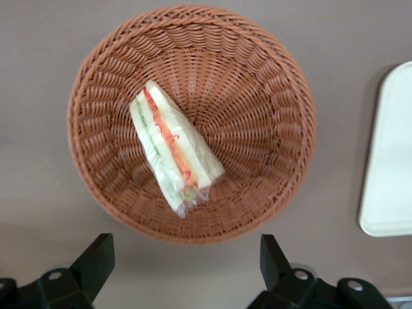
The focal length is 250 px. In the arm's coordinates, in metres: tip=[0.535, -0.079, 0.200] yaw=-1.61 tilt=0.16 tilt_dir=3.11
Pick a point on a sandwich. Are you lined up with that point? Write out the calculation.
Sandwich: pixel (173, 146)
Where the gripper would land: (193, 186)
Offset right in the image ≈ -0.021 m
Offset up in the image ≈ 0.030 m
Image right, in the arm's axes = (cos(yaw), sin(yaw)) = (cos(-1.61), sin(-1.61)) = (-0.039, -0.999)
Image up, in the arm's axes = (-sin(yaw), cos(yaw)) = (0.999, -0.039)
Move = offset right * image right + offset up * image up = -0.021 * (-0.039, -0.999) + 0.030 * (0.999, -0.039) = (0.031, 0.020) m
Target = tip + move = (0.535, -0.079) + (0.031, 0.020) = (0.566, -0.059) m
Distance to move = sqrt(0.031^2 + 0.020^2) = 0.037 m
Lined up (within 0.02 m)? 0.037 >= 0.02, so no
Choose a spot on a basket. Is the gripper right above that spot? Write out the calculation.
Basket: pixel (271, 76)
Where the gripper would land: (193, 186)
Offset right in the image ≈ 0.089 m
Offset up in the image ≈ 0.097 m
Image right, in the arm's axes = (cos(yaw), sin(yaw)) = (cos(-1.61), sin(-1.61)) = (-0.039, -0.999)
Image up, in the arm's axes = (-sin(yaw), cos(yaw)) = (0.999, -0.039)
Move = offset right * image right + offset up * image up = 0.089 * (-0.039, -0.999) + 0.097 * (0.999, -0.039) = (0.093, -0.093) m
Target = tip + move = (0.535, -0.079) + (0.093, -0.093) = (0.628, -0.172) m
Distance to move = sqrt(0.093^2 + (-0.093)^2) = 0.132 m
Lined up (within 0.02 m)? 0.132 >= 0.02, so no
